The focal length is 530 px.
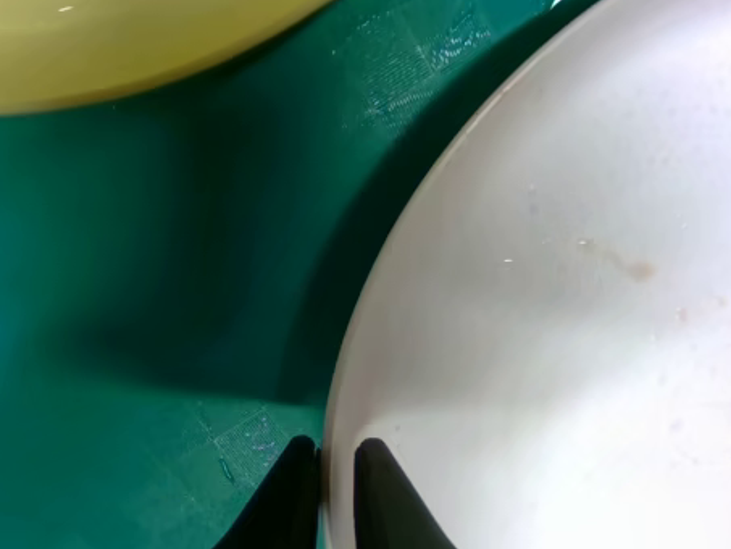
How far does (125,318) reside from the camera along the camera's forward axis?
9.9 cm

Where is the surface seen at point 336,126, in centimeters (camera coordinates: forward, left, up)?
(9.6, 0.5, 2.7)

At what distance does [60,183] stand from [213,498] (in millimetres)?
71

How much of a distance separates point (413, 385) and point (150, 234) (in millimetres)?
58

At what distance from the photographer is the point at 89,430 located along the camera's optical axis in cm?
10.3

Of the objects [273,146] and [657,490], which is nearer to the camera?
[273,146]

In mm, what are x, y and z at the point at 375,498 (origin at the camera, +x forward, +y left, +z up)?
(70, -1, -30)

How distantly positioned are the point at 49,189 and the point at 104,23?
0.101 feet

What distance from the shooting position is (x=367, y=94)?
0.310ft

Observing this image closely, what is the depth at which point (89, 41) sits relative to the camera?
0.08 meters

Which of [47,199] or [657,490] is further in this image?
[657,490]

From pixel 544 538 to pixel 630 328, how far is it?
0.05 m

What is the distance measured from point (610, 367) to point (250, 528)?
8.3 cm

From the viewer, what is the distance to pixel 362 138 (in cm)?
9.6

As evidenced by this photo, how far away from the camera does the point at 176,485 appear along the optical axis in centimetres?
10.9

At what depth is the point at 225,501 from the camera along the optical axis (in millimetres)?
111

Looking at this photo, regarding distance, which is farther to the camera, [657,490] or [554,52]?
[657,490]

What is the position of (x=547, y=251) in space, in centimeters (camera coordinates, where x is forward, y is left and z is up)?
(10.4, -3.5, 0.5)

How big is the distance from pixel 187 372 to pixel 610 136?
3.70 inches

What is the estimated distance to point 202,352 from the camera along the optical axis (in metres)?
0.10

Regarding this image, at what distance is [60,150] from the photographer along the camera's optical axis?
90 mm
